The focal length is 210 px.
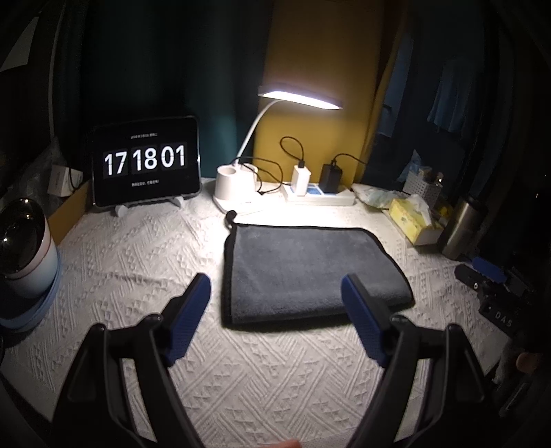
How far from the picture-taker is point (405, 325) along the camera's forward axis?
0.066 m

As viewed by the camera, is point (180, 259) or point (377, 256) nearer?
point (180, 259)

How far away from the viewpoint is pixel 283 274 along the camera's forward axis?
1.010 feet

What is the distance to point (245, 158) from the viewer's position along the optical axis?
510 mm

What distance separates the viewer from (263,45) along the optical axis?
13.39 inches

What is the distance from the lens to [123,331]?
0.205ft

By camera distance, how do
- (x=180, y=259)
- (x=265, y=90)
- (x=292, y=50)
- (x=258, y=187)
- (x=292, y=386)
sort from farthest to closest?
(x=258, y=187) → (x=292, y=50) → (x=180, y=259) → (x=265, y=90) → (x=292, y=386)

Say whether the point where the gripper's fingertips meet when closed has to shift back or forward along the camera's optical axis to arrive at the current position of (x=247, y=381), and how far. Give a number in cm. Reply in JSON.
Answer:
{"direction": "forward", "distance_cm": 5.0}

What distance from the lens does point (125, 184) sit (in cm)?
36.0

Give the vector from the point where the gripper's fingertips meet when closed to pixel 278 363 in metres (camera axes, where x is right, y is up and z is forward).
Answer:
(0.005, -0.128, 0.073)

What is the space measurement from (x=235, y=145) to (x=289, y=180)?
169 mm

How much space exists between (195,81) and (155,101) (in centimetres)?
10.3

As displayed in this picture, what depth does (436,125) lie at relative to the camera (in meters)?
1.407

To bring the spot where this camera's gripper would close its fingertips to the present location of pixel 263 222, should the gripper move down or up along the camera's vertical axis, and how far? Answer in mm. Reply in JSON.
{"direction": "up", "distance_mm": 35}

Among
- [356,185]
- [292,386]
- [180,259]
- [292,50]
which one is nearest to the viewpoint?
[292,386]

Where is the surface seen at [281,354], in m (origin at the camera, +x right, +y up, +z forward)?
(0.009, -0.156, 0.215)

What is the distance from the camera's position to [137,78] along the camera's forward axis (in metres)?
0.317

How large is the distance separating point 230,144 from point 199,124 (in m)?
0.091

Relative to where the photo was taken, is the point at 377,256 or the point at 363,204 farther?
the point at 363,204

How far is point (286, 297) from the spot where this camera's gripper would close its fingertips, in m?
0.147

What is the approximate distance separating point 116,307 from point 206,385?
0.156 m

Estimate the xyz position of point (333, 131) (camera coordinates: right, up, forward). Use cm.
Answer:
(14.2, 21.8, 46.3)

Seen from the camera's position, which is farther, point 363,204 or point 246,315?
point 363,204

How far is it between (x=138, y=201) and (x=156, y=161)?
0.094 meters

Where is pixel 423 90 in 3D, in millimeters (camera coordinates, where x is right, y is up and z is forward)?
(1510, 1329, 1417)

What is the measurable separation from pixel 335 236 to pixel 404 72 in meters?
2.391

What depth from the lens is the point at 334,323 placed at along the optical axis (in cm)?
25.8
